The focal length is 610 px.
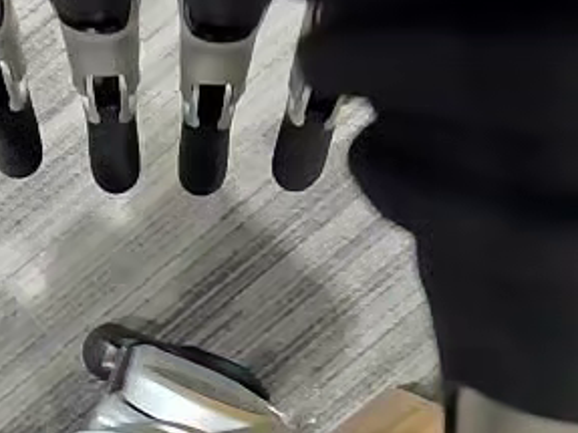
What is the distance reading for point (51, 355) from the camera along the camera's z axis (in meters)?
0.524

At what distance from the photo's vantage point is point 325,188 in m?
0.592

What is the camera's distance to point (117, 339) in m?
0.521

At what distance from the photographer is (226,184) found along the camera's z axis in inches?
22.66

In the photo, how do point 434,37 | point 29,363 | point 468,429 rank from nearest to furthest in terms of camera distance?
point 434,37 < point 468,429 < point 29,363

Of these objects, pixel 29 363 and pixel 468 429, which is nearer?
pixel 468 429

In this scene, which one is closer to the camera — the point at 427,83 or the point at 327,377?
the point at 427,83

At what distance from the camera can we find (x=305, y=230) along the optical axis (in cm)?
58.4

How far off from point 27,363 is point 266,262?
241 mm

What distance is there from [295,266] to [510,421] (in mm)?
501

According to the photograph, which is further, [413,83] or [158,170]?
[158,170]

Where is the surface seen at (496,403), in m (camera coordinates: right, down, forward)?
(0.025, 0.023, 0.077)

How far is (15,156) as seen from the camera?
17.6 centimetres

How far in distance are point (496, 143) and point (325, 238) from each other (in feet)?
1.723

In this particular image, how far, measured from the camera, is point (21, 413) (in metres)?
0.511

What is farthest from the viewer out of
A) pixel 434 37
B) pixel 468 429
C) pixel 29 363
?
pixel 29 363

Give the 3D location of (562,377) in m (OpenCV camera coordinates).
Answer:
(0.030, 0.018, 0.071)

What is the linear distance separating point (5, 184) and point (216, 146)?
1.412 ft

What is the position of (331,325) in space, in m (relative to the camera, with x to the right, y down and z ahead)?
(0.039, 0.101, 0.576)

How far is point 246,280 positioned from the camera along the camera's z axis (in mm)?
566

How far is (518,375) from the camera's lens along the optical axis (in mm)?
73

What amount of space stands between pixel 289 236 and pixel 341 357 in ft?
0.405

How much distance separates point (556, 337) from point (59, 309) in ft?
1.723
